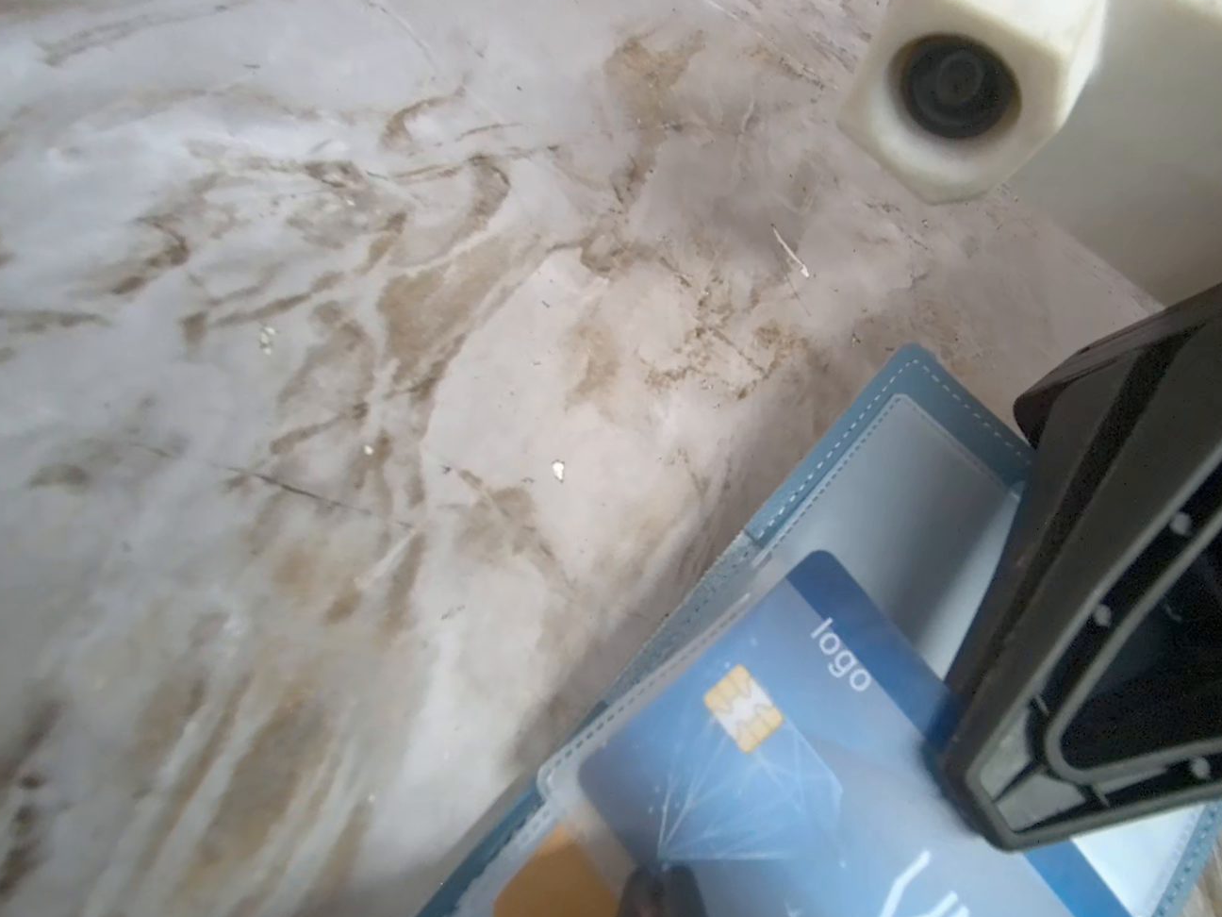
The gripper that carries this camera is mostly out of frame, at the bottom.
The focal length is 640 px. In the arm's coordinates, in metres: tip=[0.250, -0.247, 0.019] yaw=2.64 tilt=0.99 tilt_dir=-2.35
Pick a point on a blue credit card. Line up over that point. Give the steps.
Blue credit card: pixel (833, 896)
Where the gripper would land: (635, 902)
Error right in the image ≈ 0.022 m
Error up in the image ≈ 0.001 m
Image right, in the arm's axes = (cos(yaw), sin(yaw)) = (cos(2.64), sin(2.64)) = (-0.877, 0.481)
Image up, in the arm's axes = (-sin(yaw), cos(yaw)) = (-0.481, -0.877)
Move = error right * image right + error up * image up = 0.022 * (-0.877, 0.481) + 0.001 * (-0.481, -0.877) = (-0.020, 0.010) m
Target = tip + move = (0.250, -0.247) + (-0.020, 0.010) = (0.230, -0.237) m
Length of the move = sqrt((-0.020)^2 + 0.010^2) = 0.022 m
Lined up before moving (within 0.02 m)? 0.022 >= 0.02, so no
